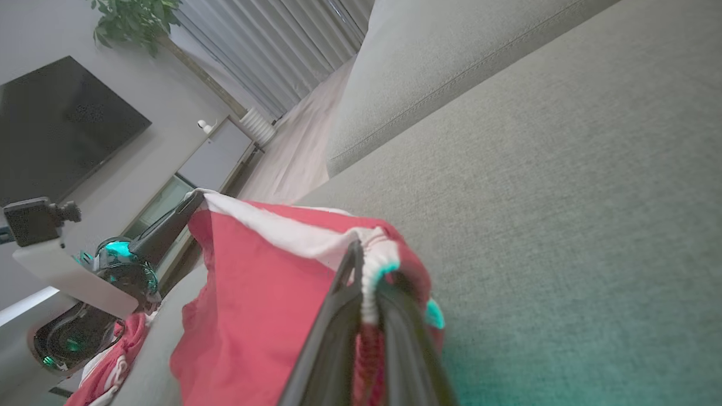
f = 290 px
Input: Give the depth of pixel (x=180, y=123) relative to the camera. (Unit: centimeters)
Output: ~278.6 cm
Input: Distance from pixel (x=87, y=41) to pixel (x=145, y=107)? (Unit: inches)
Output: ~26.0 in
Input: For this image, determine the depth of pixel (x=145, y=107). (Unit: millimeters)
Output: ~2586 mm
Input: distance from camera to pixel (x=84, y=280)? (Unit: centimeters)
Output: ~21.5 cm
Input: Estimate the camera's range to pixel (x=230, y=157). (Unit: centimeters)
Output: ~272.1 cm
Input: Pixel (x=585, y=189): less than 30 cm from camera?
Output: yes
